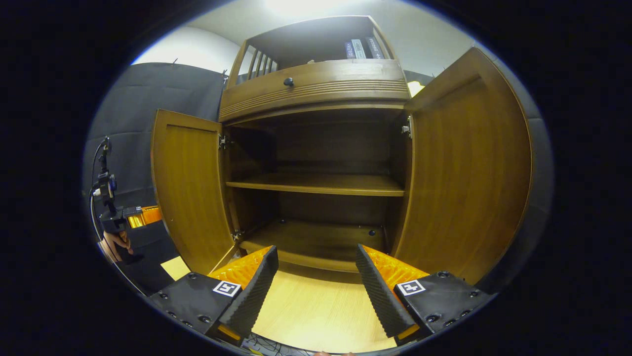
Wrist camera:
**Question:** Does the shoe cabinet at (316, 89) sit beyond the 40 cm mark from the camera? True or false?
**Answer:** false

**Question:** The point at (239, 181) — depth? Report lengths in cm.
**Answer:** 46.3

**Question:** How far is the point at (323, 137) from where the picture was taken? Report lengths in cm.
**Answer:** 65.2

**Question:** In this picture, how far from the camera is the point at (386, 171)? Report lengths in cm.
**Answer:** 61.5

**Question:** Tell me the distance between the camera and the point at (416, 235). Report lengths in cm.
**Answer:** 24.1

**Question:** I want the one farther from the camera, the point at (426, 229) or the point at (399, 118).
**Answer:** point at (399, 118)

